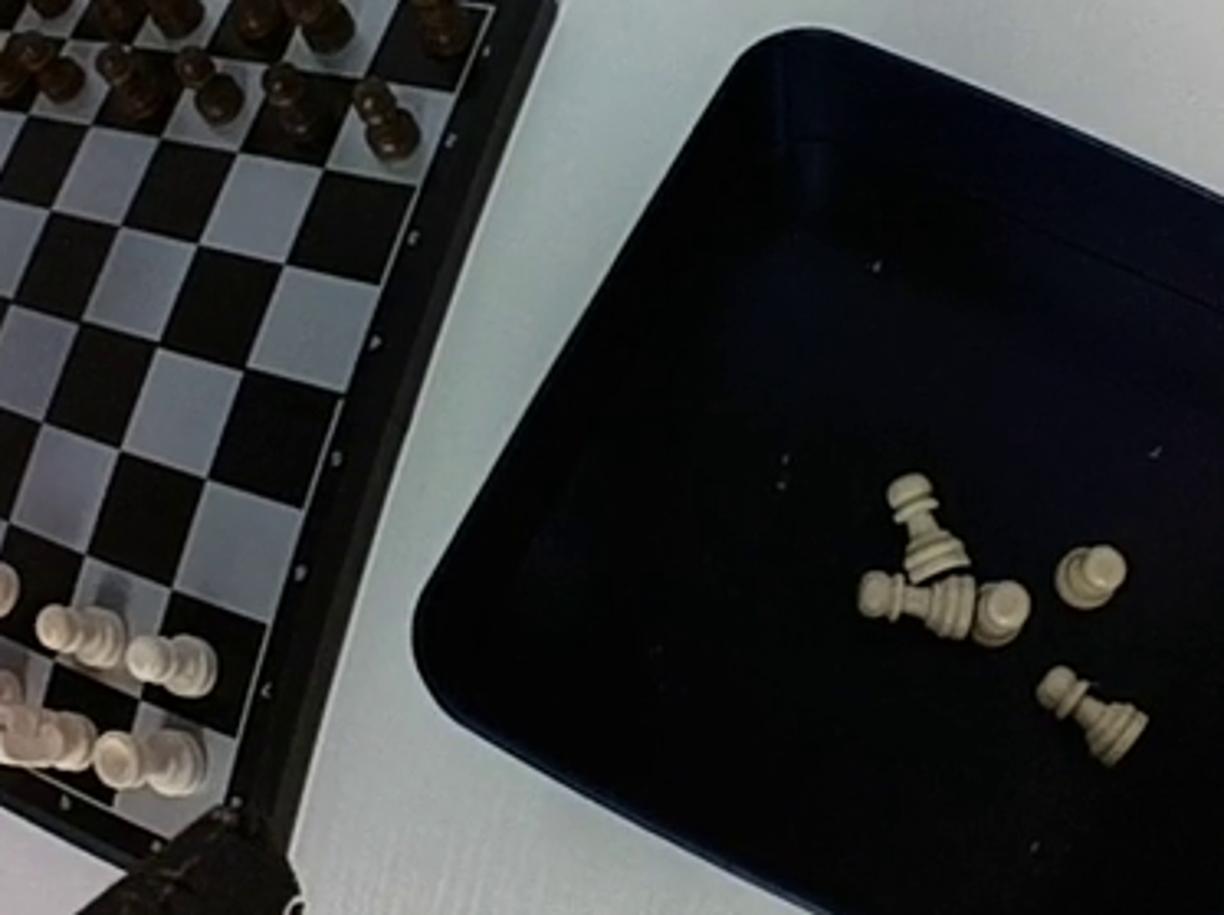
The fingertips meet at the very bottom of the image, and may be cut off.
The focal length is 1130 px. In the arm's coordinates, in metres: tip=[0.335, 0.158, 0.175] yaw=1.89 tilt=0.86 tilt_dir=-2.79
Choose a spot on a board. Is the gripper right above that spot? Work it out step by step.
Board: at (63, 323)
Spot straight below the gripper: (794, 808)
Gap right in the picture ≈ -0.217 m
Gap up in the picture ≈ 0.125 m
Picture right, in the arm's axes = (cos(yaw), sin(yaw)) = (cos(1.89), sin(1.89)) = (-0.314, 0.949)
Picture up, in the arm's axes = (-sin(yaw), cos(yaw)) = (-0.949, -0.314)
Move = gap right × picture right + gap up × picture up = -0.217 × (-0.314, 0.949) + 0.125 × (-0.949, -0.314) = (-0.050, -0.245) m
Target = tip + move = (0.335, 0.158) + (-0.050, -0.245) = (0.285, -0.087) m
Distance to move = √((-0.050)² + (-0.245)²) = 0.250 m
Lined up (within 0.02 m)? 0.250 ≥ 0.02, so no
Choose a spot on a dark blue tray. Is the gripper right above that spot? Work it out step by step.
Dark blue tray: at (881, 273)
Spot straight below the gripper: (794, 808)
Gap right in the picture ≈ 0.027 m
Gap up in the picture ≈ 0.141 m
Picture right, in the arm's axes = (cos(yaw), sin(yaw)) = (cos(1.89), sin(1.89)) = (-0.314, 0.949)
Picture up, in the arm's axes = (-sin(yaw), cos(yaw)) = (-0.949, -0.314)
Move = gap right × picture right + gap up × picture up = 0.027 × (-0.314, 0.949) + 0.141 × (-0.949, -0.314) = (-0.142, -0.019) m
Target = tip + move = (0.335, 0.158) + (-0.142, -0.019) = (0.193, 0.139) m
Distance to move = √((-0.142)² + (-0.019)²) = 0.143 m
Lined up (within 0.02 m)? 0.143 ≥ 0.02, so no
